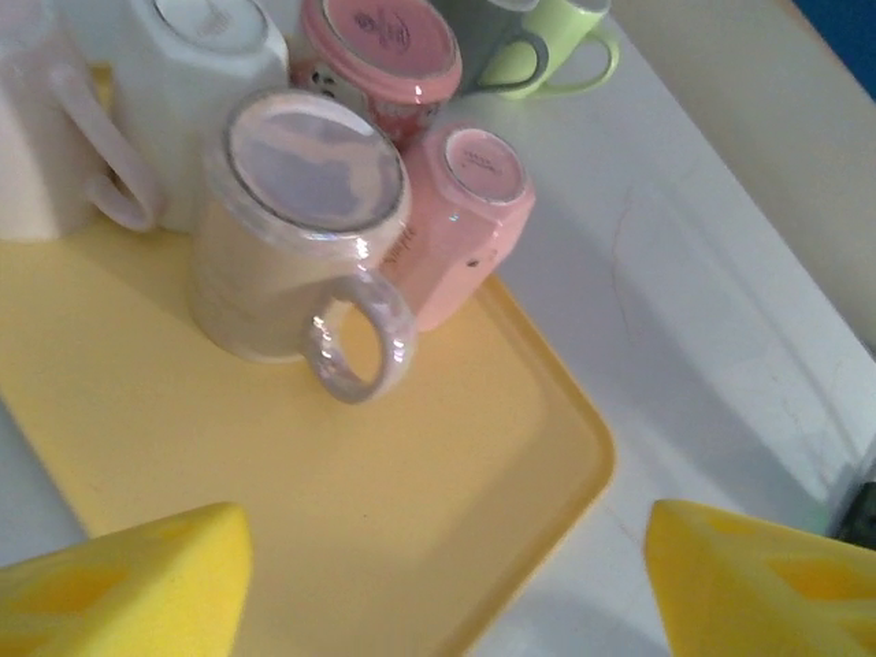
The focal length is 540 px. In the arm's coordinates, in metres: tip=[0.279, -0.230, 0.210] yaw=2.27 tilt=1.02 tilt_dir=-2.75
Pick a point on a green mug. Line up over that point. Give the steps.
Green mug: at (567, 23)
Spot straight below the gripper: (265, 587)
Error right in the image ≈ 0.149 m
Error up in the image ≈ 0.383 m
Image right, in the arm's axes = (cos(yaw), sin(yaw)) = (cos(2.27), sin(2.27)) = (-0.644, 0.765)
Image up, in the arm's axes = (-sin(yaw), cos(yaw)) = (-0.765, -0.644)
Move = error right × image right + error up × image up = 0.149 × (-0.644, 0.765) + 0.383 × (-0.765, -0.644) = (-0.389, -0.133) m
New position = tip + move = (0.279, -0.230) + (-0.389, -0.133) = (-0.110, -0.363) m
Length of the move = √((-0.389)² + (-0.133)²) = 0.411 m
Already lined up (within 0.02 m)? 0.411 ≥ 0.02, so no
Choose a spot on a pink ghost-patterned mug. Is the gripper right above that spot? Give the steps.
Pink ghost-patterned mug: at (378, 55)
Spot straight below the gripper: (265, 587)
Error right in the image ≈ 0.000 m
Error up in the image ≈ 0.226 m
Image right, in the arm's axes = (cos(yaw), sin(yaw)) = (cos(2.27), sin(2.27)) = (-0.644, 0.765)
Image up, in the arm's axes = (-sin(yaw), cos(yaw)) = (-0.765, -0.644)
Move = error right × image right + error up × image up = 0.000 × (-0.644, 0.765) + 0.226 × (-0.765, -0.644) = (-0.173, -0.146) m
New position = tip + move = (0.279, -0.230) + (-0.173, -0.146) = (0.106, -0.376) m
Length of the move = √((-0.173)² + (-0.146)²) = 0.226 m
Lined up (within 0.02 m)? 0.226 ≥ 0.02, so no
